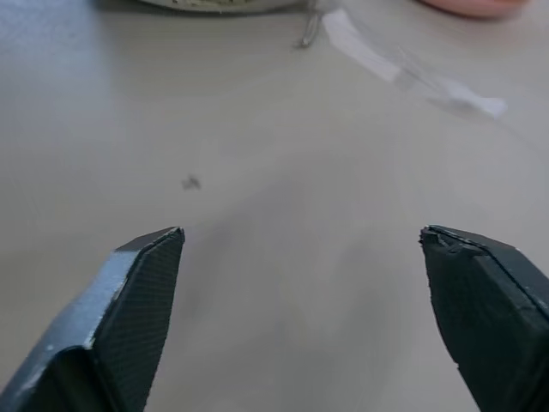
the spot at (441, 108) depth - 0.259 metres
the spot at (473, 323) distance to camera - 0.072 metres
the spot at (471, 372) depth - 0.072 metres
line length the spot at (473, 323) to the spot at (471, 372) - 0.011 metres
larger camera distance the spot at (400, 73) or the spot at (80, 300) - the spot at (400, 73)
